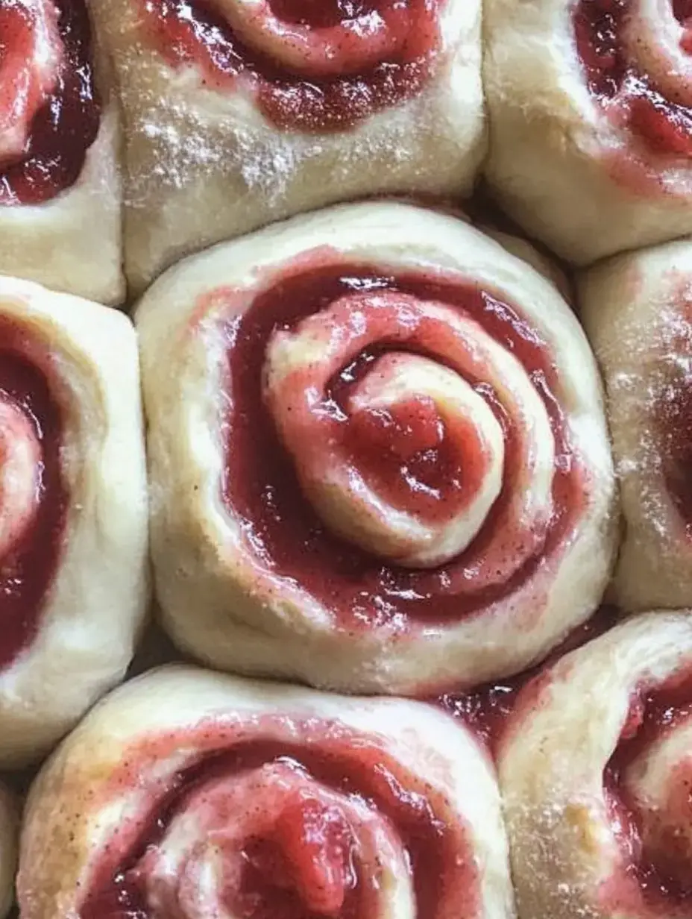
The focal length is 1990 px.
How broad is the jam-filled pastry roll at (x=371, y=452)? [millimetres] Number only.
80

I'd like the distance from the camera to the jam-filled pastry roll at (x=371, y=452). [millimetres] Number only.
310

